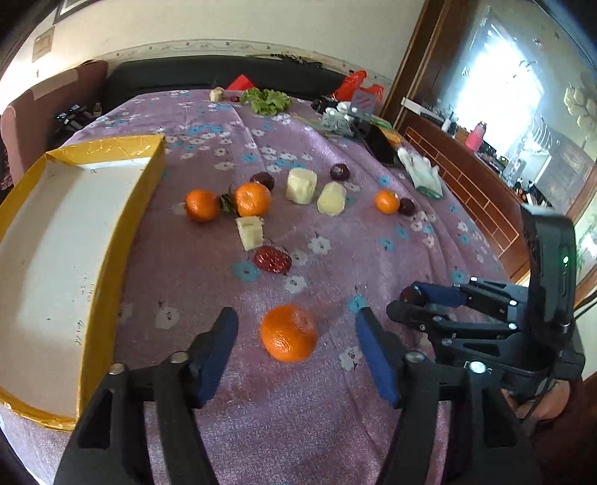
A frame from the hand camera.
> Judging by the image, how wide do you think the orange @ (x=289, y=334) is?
That'd be about 1.3 inches.
